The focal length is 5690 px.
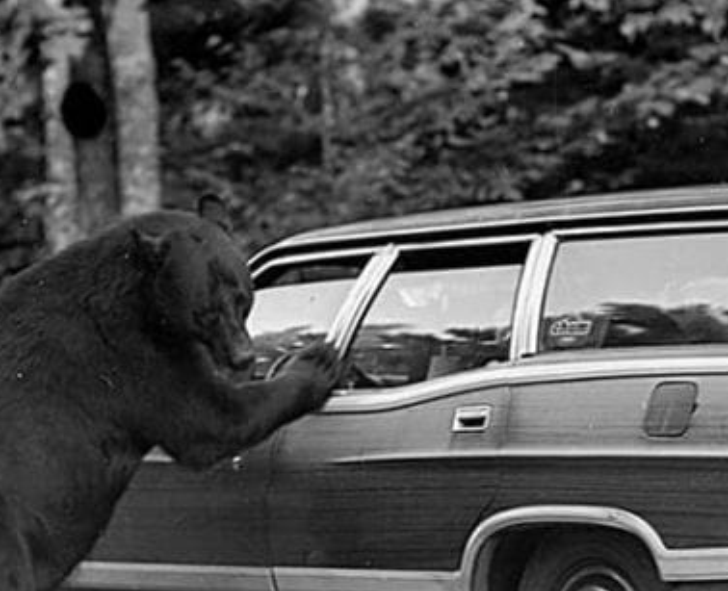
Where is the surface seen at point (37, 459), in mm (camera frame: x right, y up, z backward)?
(-988, -496, -17224)

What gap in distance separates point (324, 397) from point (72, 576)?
1843 millimetres

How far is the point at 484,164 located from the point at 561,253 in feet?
52.6

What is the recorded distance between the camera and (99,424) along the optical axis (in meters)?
17.4

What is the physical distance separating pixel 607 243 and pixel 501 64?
15.6 meters

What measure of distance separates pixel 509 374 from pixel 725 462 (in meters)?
1.57

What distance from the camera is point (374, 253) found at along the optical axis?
18.7 metres

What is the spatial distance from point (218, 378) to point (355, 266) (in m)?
1.63

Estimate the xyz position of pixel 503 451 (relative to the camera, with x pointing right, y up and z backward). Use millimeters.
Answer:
(411, -459, -16726)

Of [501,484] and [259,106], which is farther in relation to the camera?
[259,106]

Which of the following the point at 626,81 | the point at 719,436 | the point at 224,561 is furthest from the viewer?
the point at 626,81

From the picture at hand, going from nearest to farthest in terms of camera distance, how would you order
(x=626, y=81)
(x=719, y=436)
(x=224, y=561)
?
(x=719, y=436), (x=224, y=561), (x=626, y=81)

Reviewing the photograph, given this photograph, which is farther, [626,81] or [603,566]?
[626,81]

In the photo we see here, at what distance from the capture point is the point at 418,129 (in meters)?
32.9

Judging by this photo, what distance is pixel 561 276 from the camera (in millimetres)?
17295

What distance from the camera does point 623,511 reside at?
1595 centimetres

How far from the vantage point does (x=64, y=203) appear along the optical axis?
3460cm

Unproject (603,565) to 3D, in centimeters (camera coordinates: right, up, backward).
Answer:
(69, -78, -1647)

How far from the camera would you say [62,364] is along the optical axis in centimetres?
1735

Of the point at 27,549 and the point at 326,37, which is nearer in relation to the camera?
the point at 27,549

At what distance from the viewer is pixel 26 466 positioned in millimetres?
17192

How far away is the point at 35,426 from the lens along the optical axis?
679 inches

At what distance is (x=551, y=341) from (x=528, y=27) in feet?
51.2
